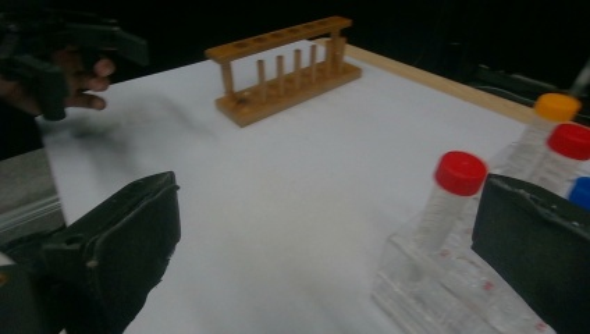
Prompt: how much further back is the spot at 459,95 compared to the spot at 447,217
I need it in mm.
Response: 350 mm

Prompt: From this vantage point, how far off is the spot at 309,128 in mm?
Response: 392 mm

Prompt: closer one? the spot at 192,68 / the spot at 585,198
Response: the spot at 585,198

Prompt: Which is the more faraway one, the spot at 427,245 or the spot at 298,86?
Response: the spot at 298,86

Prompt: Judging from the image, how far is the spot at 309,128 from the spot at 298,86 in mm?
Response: 82 mm

